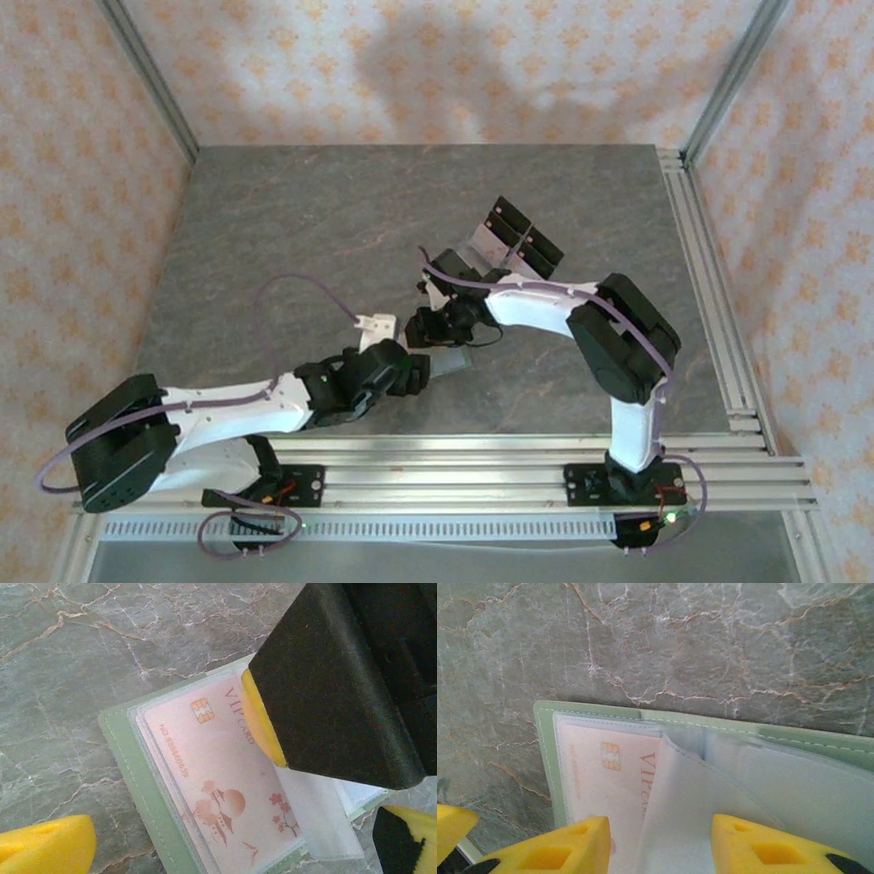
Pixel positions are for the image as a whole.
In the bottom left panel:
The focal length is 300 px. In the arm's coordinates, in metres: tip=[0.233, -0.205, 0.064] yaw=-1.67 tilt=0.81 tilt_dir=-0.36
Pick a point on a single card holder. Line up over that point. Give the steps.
Single card holder: at (134, 780)
Going straight down, the gripper lands at: (208, 819)
Offset right in the picture ≈ -0.035 m
Offset up in the picture ≈ 0.018 m
Picture right, in the arm's axes = (cos(yaw), sin(yaw)) = (cos(-1.67), sin(-1.67)) = (-0.099, -0.995)
Picture up, in the arm's axes = (-sin(yaw), cos(yaw)) = (0.995, -0.099)
Move = offset right * picture right + offset up * picture up = -0.035 * (-0.099, -0.995) + 0.018 * (0.995, -0.099) = (0.021, 0.033) m
New position = tip + move = (0.233, -0.205) + (0.021, 0.033) = (0.254, -0.172) m
Distance to move = sqrt(0.021^2 + 0.033^2) = 0.039 m
Lined up before the move (within 0.02 m)? 0.039 >= 0.02, so no
